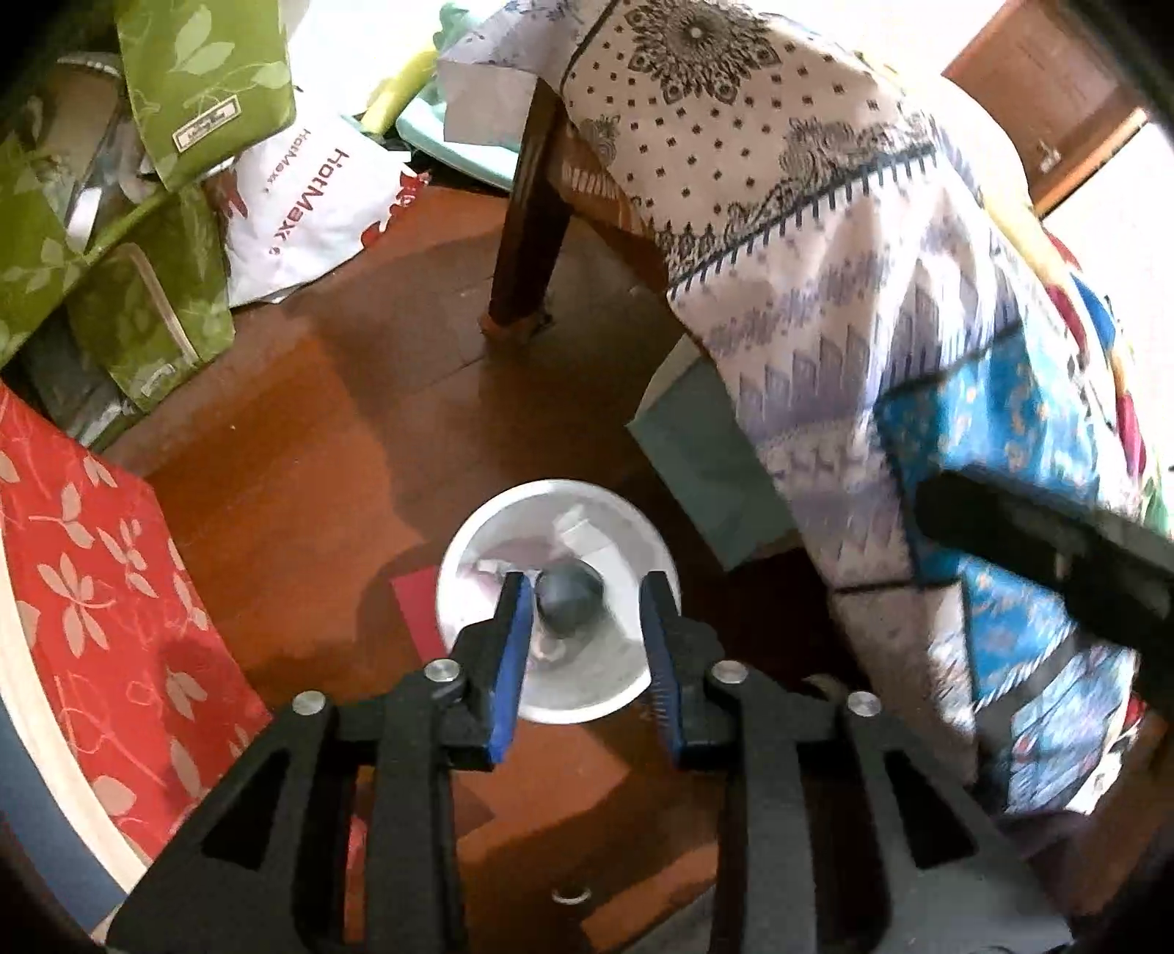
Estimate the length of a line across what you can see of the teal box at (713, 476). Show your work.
Actual size ≈ 27.2 cm
Edge pixels: (656, 371), (758, 558)
Apparent size = √((758 - 656)² + (558 - 371)²) = 213 px
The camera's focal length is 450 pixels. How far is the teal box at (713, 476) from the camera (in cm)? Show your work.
Distance = focal length · actual size / apparent size = 450 · 27.2 / 213 = 57.5 cm
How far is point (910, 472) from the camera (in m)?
0.201
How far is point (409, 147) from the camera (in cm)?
58.3
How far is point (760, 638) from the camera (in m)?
0.559
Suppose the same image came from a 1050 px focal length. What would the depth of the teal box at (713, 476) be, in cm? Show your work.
Distance = focal length · actual size / apparent size = 1050 · 27.2 / 213 = 134.1 cm
